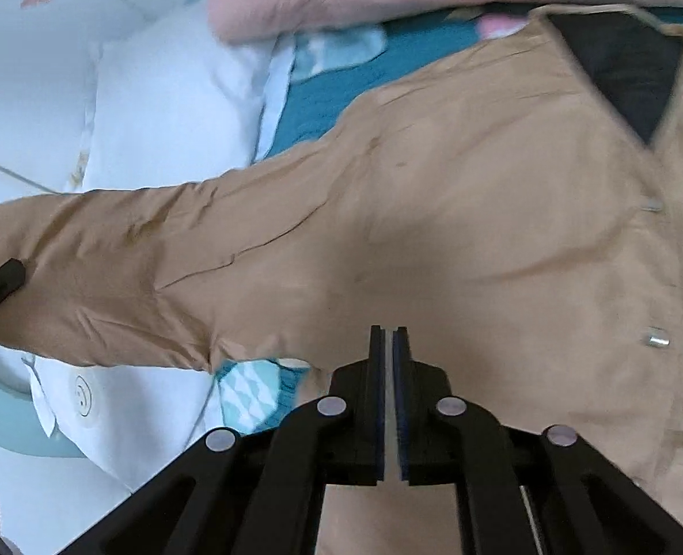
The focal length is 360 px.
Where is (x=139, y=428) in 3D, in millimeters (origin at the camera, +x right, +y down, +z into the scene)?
(-229, 171, 325)

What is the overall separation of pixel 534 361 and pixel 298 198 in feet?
0.677

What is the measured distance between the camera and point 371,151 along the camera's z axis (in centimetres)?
26.3

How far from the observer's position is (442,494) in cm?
19.0

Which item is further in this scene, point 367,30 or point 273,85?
point 273,85

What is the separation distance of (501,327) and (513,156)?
0.373 ft

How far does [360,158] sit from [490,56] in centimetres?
13.9

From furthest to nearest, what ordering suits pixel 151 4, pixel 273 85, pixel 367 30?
pixel 151 4 → pixel 273 85 → pixel 367 30

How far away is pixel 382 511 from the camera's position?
0.674 feet

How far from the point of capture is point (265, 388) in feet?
1.038

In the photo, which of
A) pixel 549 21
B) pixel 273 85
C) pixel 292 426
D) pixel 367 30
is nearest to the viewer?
pixel 292 426

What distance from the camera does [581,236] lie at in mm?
176

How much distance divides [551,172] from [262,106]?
1.056ft

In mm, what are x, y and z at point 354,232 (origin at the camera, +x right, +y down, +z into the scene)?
(9, -32, 253)

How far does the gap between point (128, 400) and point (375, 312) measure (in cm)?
30.9

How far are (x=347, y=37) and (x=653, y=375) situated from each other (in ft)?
1.333

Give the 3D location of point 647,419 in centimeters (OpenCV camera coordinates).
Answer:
(16.4, 8.5, 12.9)

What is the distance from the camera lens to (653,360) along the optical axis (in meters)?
0.135

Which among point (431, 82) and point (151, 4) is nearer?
point (431, 82)

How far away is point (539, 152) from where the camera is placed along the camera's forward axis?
0.197 m

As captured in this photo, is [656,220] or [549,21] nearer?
[656,220]

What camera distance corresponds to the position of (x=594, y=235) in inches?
6.75

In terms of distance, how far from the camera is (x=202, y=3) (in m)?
0.354
